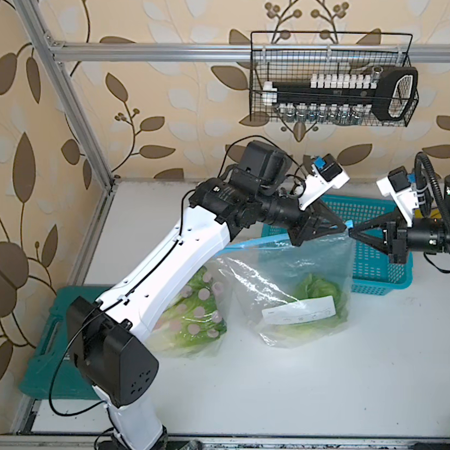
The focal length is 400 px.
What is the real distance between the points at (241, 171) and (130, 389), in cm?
32.3
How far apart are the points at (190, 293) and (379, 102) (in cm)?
58.5
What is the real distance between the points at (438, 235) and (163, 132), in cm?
80.3
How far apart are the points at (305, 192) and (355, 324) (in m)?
0.444
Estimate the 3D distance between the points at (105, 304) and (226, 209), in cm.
18.7
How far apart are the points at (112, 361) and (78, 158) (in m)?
0.854
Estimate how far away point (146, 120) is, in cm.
111.1
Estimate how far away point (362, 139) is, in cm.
114.7
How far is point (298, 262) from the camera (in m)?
0.749
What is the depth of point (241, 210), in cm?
54.7
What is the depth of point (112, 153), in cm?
120.4
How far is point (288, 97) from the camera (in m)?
0.869
